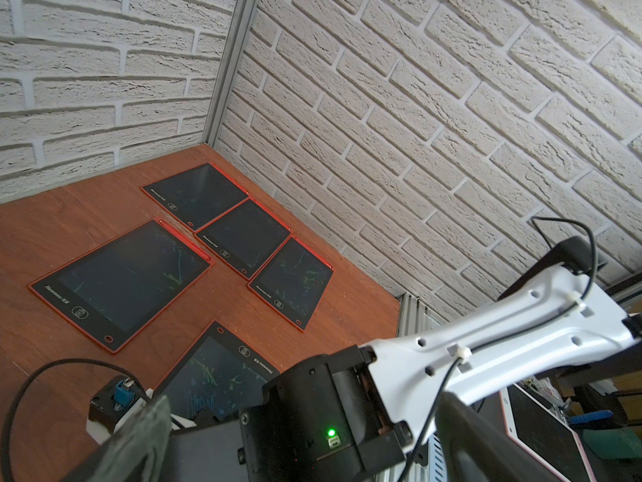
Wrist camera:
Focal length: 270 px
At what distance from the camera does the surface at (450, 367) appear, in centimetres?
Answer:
19.3 centimetres
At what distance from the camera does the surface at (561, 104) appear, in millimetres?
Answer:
516 millimetres
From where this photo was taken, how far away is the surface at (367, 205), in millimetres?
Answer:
706 millimetres
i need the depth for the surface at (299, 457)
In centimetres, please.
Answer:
16.2 centimetres
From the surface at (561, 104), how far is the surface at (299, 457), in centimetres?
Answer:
66.7 centimetres
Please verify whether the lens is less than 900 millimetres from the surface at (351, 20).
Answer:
yep
